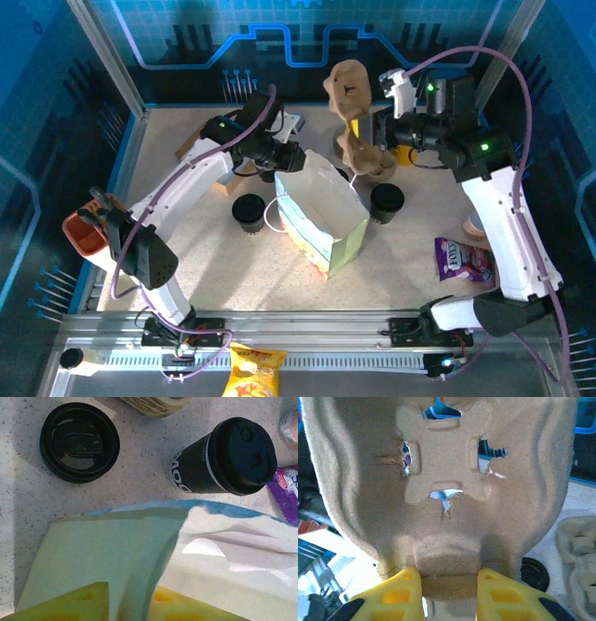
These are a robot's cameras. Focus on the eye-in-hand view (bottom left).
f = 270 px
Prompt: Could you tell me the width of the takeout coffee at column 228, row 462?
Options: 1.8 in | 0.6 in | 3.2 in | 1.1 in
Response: 3.2 in

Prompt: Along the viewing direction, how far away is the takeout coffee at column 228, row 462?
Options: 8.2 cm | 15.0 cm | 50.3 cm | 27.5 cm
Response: 27.5 cm

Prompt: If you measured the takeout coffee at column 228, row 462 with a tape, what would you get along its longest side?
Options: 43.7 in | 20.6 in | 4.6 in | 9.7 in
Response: 4.6 in

